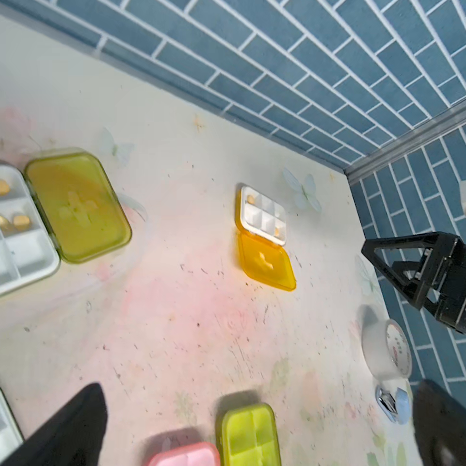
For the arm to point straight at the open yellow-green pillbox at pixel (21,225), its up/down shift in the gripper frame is 5.3 centimetres down.
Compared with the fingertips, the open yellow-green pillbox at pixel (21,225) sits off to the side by 20.0 centimetres left.
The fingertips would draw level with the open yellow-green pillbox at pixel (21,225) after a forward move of 17.5 centimetres.
